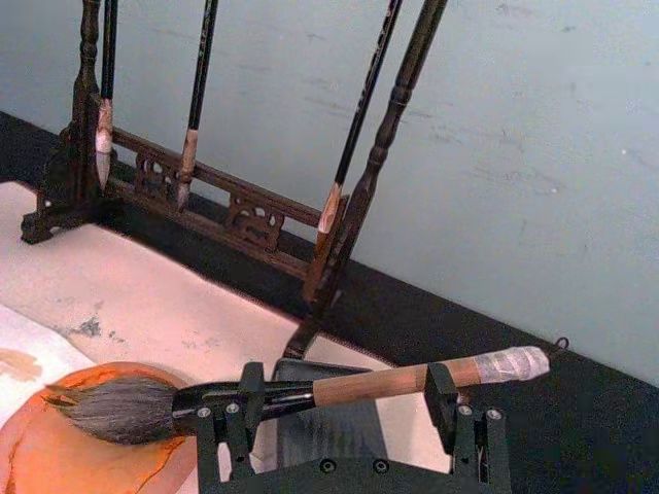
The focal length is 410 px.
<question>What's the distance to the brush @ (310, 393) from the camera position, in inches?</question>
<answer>7.8 inches.</answer>
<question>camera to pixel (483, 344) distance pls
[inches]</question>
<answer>It's about 16.1 inches away.</answer>
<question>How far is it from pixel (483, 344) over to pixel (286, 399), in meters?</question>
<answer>approx 0.279 meters</answer>
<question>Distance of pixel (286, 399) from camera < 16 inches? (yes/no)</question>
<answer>Yes.</answer>
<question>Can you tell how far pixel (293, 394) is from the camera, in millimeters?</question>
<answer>Close to 197 millimeters.</answer>
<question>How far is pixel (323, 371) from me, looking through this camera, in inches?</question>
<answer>The depth is 9.5 inches.</answer>
